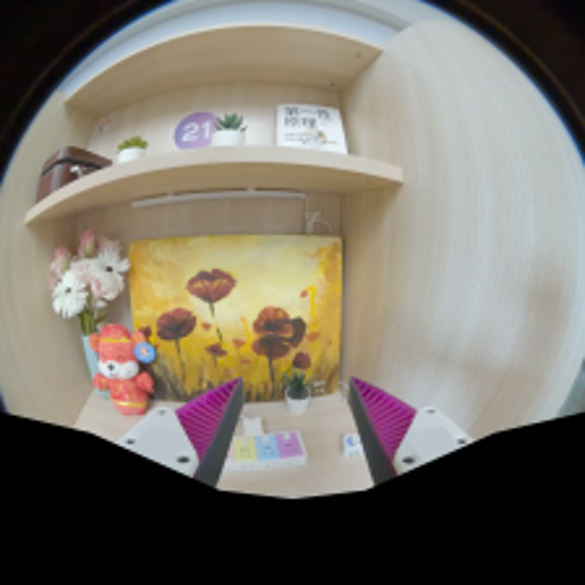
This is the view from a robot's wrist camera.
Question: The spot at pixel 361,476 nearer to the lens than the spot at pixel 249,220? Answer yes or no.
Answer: Yes.

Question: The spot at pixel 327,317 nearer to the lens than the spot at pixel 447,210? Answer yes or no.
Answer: No.

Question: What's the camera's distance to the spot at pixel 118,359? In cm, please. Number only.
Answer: 37.5

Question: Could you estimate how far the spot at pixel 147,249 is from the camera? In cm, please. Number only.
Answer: 43.2

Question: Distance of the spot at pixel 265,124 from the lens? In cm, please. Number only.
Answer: 42.7

